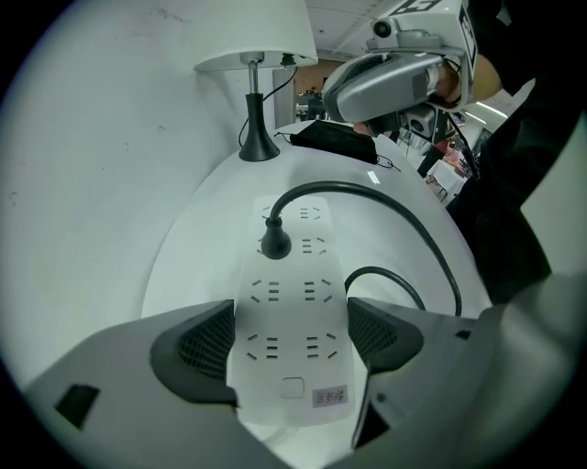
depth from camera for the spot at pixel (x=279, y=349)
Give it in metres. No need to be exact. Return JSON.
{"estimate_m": 0.07}

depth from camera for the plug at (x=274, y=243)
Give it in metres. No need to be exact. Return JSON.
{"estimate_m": 0.09}

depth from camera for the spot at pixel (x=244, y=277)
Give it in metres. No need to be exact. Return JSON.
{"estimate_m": 0.10}

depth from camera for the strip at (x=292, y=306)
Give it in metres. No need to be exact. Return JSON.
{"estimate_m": 0.09}

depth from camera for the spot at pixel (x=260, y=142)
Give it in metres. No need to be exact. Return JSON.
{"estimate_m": 0.25}

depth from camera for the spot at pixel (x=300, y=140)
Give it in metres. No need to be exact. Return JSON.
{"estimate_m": 0.34}

